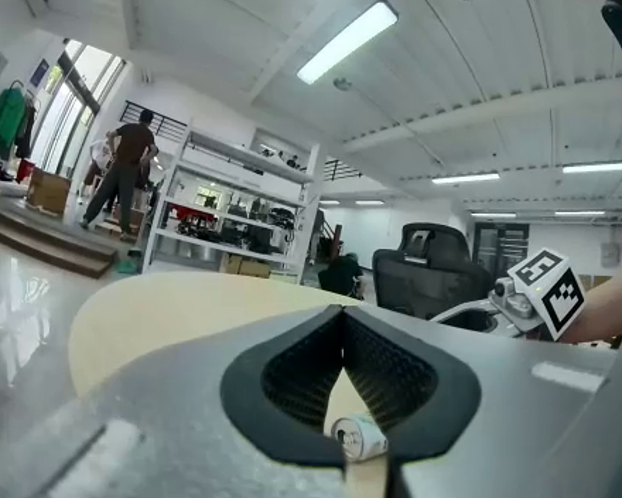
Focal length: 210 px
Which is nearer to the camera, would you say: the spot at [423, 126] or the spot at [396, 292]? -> The closer one is the spot at [396, 292].
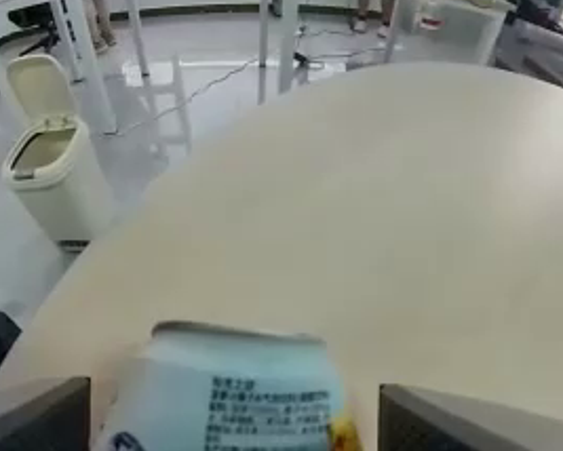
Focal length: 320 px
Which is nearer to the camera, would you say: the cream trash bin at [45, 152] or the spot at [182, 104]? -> The closer one is the cream trash bin at [45, 152].
